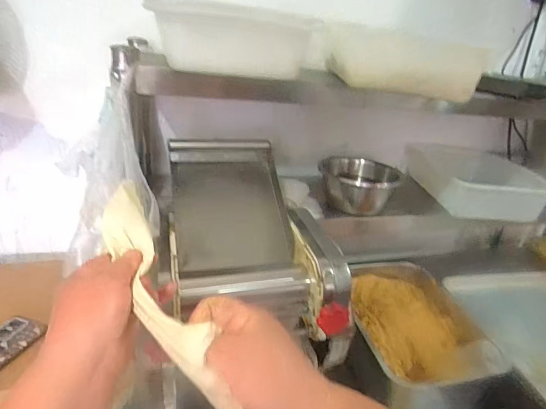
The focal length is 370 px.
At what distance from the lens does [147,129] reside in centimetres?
85.2

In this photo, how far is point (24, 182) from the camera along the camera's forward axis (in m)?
0.87

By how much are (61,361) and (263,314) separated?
13.8 centimetres

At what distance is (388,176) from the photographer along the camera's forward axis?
823mm

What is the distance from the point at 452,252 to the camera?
1.35 metres

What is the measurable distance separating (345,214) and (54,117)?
66.0 centimetres

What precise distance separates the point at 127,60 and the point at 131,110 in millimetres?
73

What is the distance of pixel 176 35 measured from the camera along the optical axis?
526 mm

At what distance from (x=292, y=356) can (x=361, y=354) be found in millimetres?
546

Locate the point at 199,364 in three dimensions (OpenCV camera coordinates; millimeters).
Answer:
(-48, 108, 251)

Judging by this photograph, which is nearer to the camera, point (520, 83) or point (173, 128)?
point (173, 128)

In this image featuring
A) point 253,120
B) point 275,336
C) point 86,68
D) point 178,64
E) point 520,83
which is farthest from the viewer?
point 520,83

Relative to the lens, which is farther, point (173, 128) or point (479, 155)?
point (479, 155)

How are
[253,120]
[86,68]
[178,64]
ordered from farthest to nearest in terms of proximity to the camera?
[253,120]
[86,68]
[178,64]

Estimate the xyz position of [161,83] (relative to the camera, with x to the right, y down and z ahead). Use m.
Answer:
(-0.246, -0.270, 0.845)

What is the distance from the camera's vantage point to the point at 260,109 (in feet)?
3.05

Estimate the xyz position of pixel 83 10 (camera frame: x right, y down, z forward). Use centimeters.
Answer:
(-37.7, -39.1, 77.5)

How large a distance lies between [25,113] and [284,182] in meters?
0.55

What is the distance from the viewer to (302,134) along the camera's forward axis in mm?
954

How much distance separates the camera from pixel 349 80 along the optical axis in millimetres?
587

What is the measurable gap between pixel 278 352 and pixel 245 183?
0.45 metres

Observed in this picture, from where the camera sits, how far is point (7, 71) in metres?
0.77

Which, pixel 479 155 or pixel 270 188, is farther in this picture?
pixel 479 155
